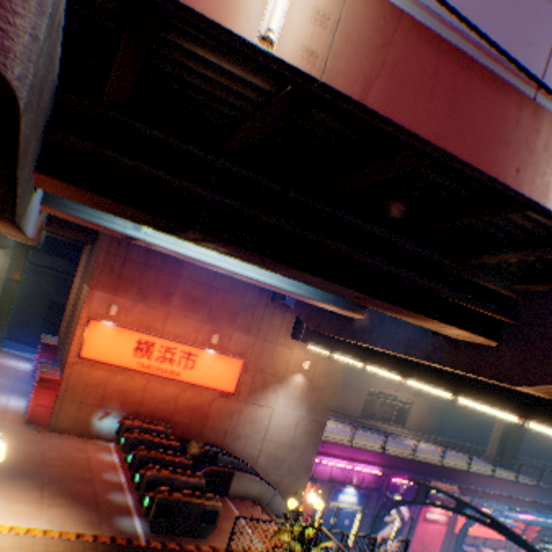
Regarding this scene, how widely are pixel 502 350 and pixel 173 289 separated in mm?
14033

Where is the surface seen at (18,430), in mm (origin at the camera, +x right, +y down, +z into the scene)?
(-9588, 5833, 18927)

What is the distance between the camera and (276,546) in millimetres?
13932

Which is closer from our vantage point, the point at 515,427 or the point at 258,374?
the point at 258,374

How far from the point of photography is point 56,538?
12.1 metres

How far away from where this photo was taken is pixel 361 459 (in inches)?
1213

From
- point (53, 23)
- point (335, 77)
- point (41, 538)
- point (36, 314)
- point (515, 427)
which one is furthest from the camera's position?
point (515, 427)

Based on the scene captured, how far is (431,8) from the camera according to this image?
20.6ft

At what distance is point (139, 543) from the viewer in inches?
512

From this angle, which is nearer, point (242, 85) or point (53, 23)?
point (53, 23)

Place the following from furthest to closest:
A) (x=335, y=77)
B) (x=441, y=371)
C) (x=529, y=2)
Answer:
(x=441, y=371) > (x=529, y=2) > (x=335, y=77)

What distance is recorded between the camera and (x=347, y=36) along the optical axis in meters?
5.91

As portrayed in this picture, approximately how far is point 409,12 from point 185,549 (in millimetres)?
13190

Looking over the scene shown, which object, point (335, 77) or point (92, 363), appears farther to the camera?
point (92, 363)

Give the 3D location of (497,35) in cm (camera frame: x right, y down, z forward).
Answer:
(263, -280, 665)

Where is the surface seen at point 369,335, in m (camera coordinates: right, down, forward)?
(2.87, 1.92, 15.88)

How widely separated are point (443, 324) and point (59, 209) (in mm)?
9383

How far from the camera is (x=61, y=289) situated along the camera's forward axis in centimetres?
4348

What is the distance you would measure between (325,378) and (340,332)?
796 centimetres

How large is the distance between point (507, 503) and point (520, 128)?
2993cm

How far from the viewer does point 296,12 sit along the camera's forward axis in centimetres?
567

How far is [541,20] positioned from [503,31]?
0.64 m

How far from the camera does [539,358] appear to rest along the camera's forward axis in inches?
409
